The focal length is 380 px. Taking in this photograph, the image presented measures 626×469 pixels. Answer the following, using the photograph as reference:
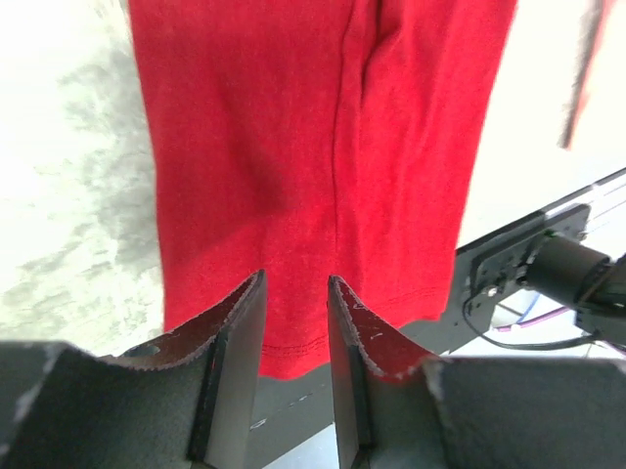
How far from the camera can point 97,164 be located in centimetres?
16.4

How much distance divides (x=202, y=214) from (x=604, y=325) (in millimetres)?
342

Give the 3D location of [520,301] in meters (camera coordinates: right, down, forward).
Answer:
(0.245, 0.076, 0.445)

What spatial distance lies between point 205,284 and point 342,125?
0.381ft

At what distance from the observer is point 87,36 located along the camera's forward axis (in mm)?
145

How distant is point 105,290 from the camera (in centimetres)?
18.7

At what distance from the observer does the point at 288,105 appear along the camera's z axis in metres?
0.194

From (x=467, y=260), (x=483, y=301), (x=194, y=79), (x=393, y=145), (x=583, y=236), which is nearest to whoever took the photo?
(x=194, y=79)

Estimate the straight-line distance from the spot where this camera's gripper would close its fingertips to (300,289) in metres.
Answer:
0.094

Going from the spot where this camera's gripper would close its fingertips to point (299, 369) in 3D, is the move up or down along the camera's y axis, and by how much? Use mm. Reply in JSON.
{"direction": "down", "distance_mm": 75}

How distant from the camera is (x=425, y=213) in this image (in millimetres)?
284

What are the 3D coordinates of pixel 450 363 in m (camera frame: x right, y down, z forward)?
(0.012, 0.011, 0.033)

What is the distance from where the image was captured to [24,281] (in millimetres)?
167

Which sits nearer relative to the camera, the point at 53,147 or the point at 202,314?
the point at 202,314

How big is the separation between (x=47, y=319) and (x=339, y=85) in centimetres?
18.6

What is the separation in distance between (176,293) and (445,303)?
23.0 cm

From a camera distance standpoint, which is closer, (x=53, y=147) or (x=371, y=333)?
(x=371, y=333)

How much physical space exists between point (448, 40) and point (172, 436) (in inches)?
9.75

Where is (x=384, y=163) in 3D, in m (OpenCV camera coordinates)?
(0.047, -0.047, 0.246)

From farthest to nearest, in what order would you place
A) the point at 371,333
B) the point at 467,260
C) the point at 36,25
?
the point at 467,260
the point at 36,25
the point at 371,333

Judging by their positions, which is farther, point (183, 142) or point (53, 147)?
point (183, 142)

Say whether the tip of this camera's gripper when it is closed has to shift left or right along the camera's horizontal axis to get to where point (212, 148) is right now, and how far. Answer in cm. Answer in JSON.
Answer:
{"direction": "left", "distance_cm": 4.2}

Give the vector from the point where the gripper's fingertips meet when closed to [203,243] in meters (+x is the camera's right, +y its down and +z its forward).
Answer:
(-0.050, -0.014, 0.049)

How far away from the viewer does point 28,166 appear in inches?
5.95

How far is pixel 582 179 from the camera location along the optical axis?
0.419 metres

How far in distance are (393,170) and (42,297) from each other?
20.5cm

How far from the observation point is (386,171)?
0.249m
